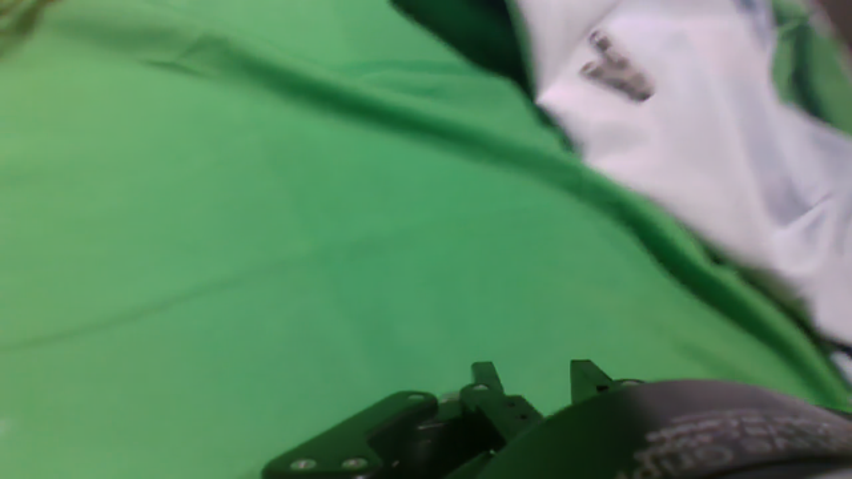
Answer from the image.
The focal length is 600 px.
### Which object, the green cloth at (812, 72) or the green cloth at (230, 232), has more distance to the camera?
the green cloth at (812, 72)

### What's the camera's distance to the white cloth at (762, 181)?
approx. 0.40m

